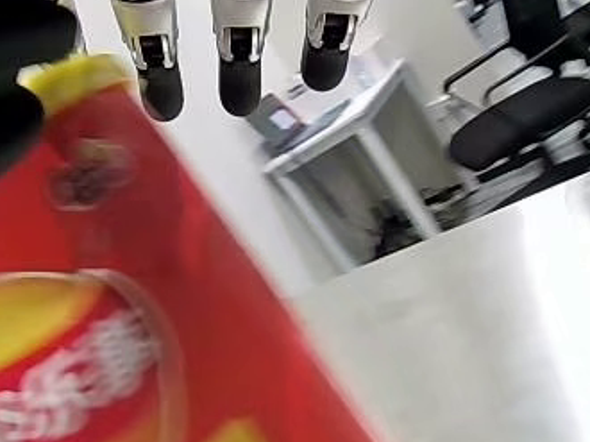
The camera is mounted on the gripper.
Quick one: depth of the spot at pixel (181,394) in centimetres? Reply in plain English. Maybe 11.0 cm.
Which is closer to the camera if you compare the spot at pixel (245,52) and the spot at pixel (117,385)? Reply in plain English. The nearer one is the spot at pixel (117,385).
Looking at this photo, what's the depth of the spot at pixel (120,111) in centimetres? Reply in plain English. About 11.1 cm from the camera.
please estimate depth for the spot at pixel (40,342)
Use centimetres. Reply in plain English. Its depth is about 9.7 cm.
